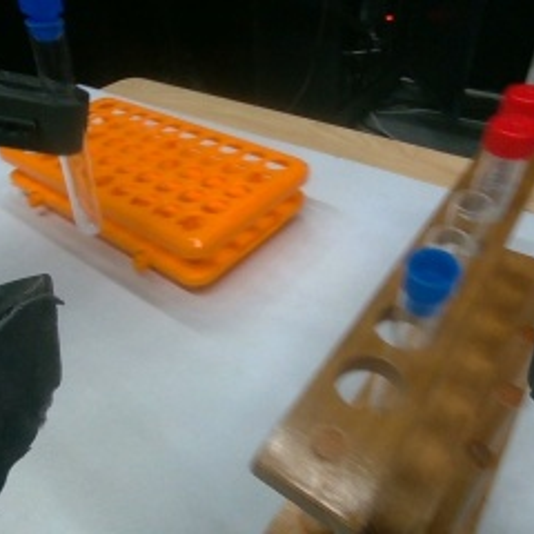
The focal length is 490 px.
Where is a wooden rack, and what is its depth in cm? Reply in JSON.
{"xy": [441, 410], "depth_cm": 22.8}
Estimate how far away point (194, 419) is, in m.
0.250
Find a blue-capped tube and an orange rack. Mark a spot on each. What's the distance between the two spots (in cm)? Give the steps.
Blue-capped tube: at (428, 277), depth ≈ 14.8 cm
Orange rack: at (185, 190), depth ≈ 33.0 cm
Offset in the image plane ≈ 11.1 cm
Depth offset = 33.0 - 14.8 = 18.2 cm
Straight-line distance = √(offset in the image plane² + depth offset²) = √(11.1² + 18.2²) = 21.3 cm
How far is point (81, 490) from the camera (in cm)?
22.5
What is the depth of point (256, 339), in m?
0.288
